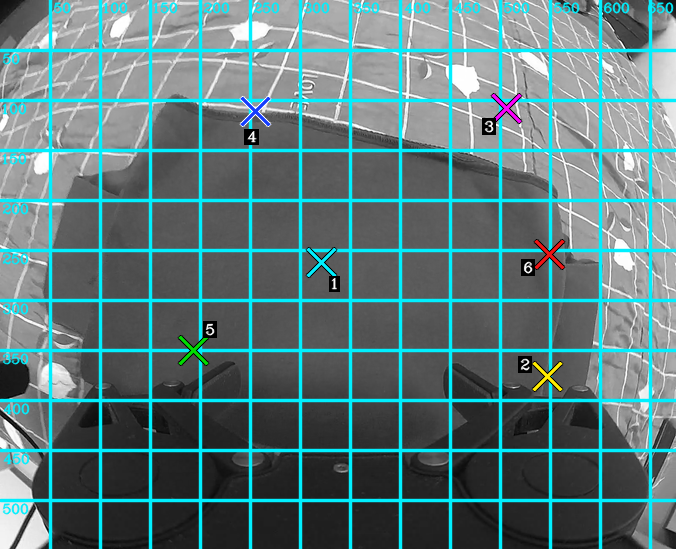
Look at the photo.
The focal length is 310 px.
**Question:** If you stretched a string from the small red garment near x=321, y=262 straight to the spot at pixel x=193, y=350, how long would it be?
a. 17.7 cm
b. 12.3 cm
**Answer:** b.

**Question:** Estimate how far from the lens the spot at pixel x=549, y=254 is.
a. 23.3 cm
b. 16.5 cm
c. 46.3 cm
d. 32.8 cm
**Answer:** a.

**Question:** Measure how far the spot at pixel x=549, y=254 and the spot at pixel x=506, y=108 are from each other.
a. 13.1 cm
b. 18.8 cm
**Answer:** b.

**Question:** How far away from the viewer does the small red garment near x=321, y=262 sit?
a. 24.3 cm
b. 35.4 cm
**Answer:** a.

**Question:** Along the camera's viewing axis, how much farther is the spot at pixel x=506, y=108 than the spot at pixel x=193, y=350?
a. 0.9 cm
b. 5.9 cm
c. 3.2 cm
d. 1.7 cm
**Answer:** b.

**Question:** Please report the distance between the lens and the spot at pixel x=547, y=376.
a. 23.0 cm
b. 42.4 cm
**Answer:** a.

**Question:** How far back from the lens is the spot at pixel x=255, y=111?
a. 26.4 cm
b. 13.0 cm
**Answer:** a.

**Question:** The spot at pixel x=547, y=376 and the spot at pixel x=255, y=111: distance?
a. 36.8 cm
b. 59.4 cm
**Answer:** a.

